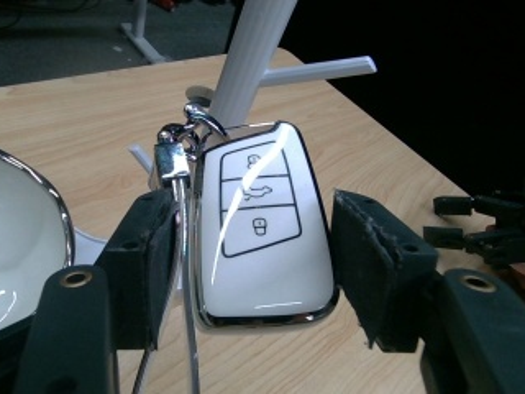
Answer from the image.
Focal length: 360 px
Does the car key fob have a width larger than 2 cm? Return JSON.
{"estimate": true}

depth from camera for the car key fob
[centimetres] Return JSON.
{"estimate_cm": 8.9}

